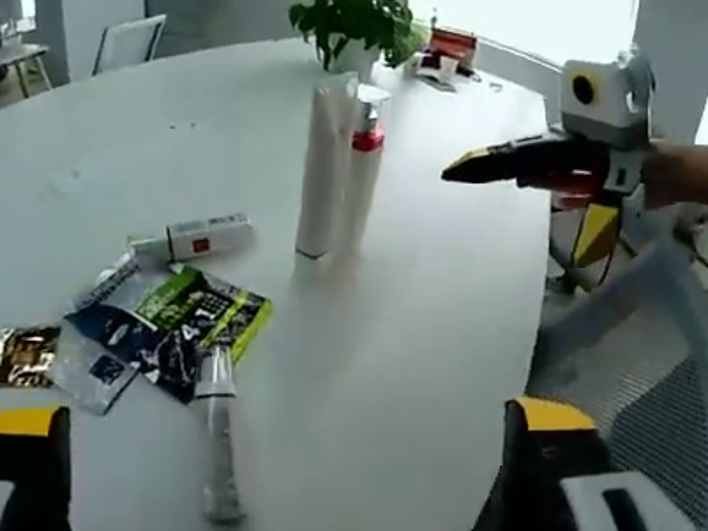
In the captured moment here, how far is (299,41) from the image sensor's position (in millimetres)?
1449

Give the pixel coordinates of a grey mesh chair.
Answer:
(645, 381)

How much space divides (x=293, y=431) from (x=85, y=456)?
14.8 cm

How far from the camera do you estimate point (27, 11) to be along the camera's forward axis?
110.48 inches

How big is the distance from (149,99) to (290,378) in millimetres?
713

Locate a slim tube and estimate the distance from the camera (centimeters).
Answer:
[219, 434], 19.8 centimeters

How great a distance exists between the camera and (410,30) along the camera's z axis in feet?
2.94

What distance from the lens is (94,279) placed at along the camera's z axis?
0.29 meters

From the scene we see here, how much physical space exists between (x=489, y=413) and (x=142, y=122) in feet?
2.27

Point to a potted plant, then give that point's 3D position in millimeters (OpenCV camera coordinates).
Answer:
[366,11], at (65, -672, 832)

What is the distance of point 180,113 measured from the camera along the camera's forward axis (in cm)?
61.2

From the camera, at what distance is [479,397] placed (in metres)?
0.29

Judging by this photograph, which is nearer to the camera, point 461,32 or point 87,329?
point 87,329

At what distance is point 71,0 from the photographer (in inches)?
58.86

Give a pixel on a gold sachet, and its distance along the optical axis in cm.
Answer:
[23,358], 20.7 cm

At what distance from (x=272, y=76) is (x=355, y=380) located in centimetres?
88.5

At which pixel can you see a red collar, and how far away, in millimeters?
(368, 142), 305 millimeters

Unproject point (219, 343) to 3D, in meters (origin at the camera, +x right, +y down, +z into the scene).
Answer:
(-0.103, 0.063, 0.275)

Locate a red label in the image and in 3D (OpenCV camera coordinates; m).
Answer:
(198, 246), at (-0.147, -0.018, 0.332)

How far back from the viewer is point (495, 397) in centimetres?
28.9

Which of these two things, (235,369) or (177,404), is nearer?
(177,404)

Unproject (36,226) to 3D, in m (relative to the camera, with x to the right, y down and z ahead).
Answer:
(-0.370, -0.040, 0.319)

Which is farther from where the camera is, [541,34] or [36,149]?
[541,34]
